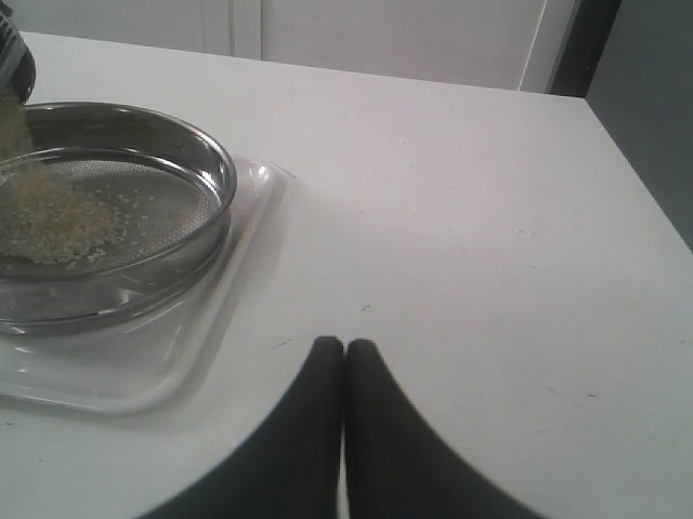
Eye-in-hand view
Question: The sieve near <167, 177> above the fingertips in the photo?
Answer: yes

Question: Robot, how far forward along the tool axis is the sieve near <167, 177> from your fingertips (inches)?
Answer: 12.5

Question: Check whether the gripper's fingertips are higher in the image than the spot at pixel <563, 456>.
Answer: yes

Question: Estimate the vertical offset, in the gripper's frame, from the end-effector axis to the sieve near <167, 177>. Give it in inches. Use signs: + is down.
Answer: 1.3

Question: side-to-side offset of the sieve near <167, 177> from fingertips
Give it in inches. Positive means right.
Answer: -5.4

